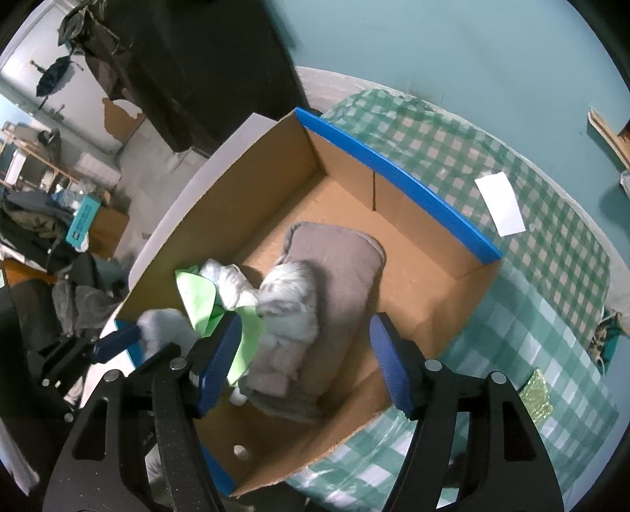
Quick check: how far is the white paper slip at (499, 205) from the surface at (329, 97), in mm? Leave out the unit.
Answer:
791
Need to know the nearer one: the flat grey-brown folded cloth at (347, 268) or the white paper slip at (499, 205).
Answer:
flat grey-brown folded cloth
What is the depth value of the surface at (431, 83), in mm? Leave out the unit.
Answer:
516
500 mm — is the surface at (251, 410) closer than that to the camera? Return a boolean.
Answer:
true
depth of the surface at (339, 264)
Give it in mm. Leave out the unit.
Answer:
240
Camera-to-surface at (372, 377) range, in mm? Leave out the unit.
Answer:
215
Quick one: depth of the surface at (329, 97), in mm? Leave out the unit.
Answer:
883
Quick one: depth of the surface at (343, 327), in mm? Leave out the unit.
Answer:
215
